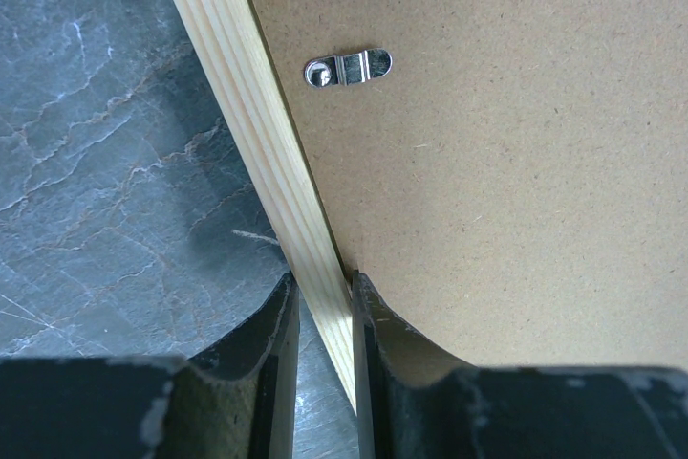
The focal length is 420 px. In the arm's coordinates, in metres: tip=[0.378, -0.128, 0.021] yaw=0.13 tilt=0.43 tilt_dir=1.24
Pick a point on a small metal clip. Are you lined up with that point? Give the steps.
Small metal clip: at (357, 67)
Going straight down, the gripper lands at: (327, 282)
Offset right in the picture ≈ 0.009 m
Offset up in the picture ≈ 0.072 m
Picture right, in the arm's axes = (cos(yaw), sin(yaw)) = (cos(0.13), sin(0.13)) = (0.992, 0.130)
Picture up, in the arm's axes = (-sin(yaw), cos(yaw)) = (-0.130, 0.992)
Move = offset right × picture right + offset up × picture up = 0.009 × (0.992, 0.130) + 0.072 × (-0.130, 0.992) = (0.000, 0.073) m
Goal = tip + move = (0.378, -0.128) + (0.000, 0.073) = (0.378, -0.055) m
Length of the move = √(0.000² + 0.073²) = 0.073 m
Lined up (within 0.02 m)? 0.073 ≥ 0.02, so no
